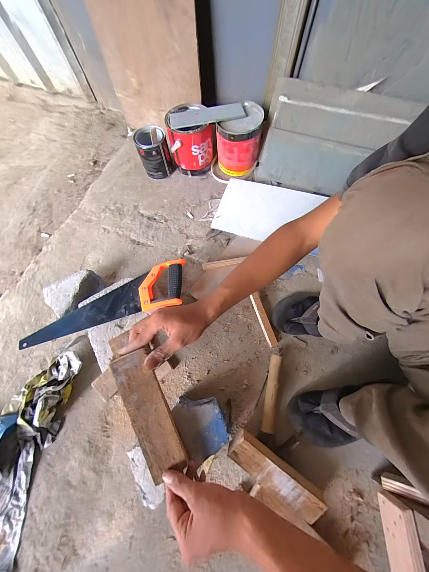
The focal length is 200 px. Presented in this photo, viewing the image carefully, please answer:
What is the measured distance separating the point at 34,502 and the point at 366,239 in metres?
0.774

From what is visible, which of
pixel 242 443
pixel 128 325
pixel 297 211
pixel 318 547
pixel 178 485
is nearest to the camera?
pixel 318 547

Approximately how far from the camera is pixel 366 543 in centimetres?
37.5

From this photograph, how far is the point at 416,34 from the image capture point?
485 millimetres

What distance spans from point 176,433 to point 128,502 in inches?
11.56

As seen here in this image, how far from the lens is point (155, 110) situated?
772 mm

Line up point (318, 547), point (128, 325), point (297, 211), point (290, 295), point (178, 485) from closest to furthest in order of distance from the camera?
point (318, 547) → point (178, 485) → point (128, 325) → point (290, 295) → point (297, 211)

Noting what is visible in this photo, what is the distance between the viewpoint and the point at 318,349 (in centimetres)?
51.9

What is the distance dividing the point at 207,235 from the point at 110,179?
45.2 cm

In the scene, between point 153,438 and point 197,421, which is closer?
point 153,438

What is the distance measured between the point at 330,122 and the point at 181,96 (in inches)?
21.02

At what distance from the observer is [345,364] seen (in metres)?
0.502

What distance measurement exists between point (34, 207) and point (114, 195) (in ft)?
1.121

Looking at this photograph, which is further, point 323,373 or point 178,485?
point 323,373

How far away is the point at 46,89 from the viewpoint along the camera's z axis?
1006 mm

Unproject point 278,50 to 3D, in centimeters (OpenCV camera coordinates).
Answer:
(20.0, -72.9, 61.0)

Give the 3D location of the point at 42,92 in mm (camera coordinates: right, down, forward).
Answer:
(-866, -981, 1010)

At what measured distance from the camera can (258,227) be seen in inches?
25.20

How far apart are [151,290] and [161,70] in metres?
0.750

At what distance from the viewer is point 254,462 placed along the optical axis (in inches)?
15.23

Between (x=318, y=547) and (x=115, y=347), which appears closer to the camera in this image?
(x=318, y=547)

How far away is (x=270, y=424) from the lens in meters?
0.437

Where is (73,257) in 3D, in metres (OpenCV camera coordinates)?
(-0.461, -0.095, 0.649)
